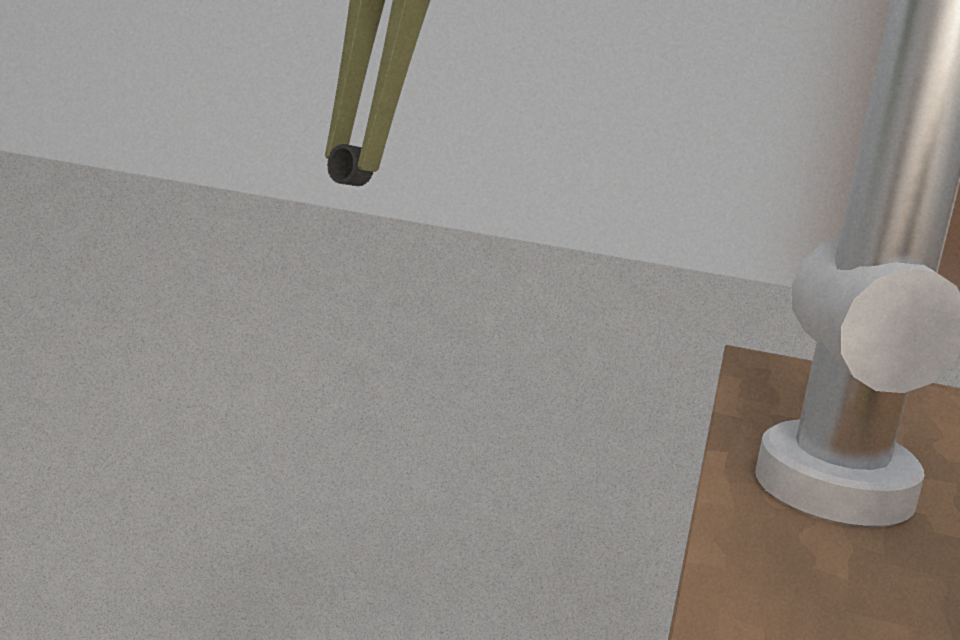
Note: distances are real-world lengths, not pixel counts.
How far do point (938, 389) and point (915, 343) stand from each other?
37.2cm

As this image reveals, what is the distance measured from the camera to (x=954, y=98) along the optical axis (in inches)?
28.34

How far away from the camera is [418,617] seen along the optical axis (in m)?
2.13

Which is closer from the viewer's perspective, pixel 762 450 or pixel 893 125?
pixel 893 125

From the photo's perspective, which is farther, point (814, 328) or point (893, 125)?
point (814, 328)

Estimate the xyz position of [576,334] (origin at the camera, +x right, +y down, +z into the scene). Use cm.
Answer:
(32.7, 4.9, 384.3)

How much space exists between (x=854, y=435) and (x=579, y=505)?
1.88 m

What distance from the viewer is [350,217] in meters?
5.07

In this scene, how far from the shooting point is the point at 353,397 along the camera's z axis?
3105 millimetres

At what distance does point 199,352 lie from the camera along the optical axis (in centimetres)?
329.8

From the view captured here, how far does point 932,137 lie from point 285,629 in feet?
5.30

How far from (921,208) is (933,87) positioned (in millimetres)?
78

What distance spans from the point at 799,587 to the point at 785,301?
13.046 feet

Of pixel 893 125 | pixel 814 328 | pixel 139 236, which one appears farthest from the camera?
pixel 139 236

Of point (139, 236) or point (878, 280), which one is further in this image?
point (139, 236)

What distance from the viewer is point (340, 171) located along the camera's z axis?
0.74 meters

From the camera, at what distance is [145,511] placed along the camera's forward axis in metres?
2.39

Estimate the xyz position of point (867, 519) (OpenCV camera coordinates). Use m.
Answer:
(0.268, 0.138, 0.785)

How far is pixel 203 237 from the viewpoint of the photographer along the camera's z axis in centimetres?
448.4

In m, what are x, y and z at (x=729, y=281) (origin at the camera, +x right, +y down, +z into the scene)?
(1.043, -0.161, 4.739)

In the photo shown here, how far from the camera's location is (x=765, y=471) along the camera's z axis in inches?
32.50

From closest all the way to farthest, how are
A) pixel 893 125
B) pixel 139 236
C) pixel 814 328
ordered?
pixel 893 125 → pixel 814 328 → pixel 139 236

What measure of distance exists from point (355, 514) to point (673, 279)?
8.227 feet
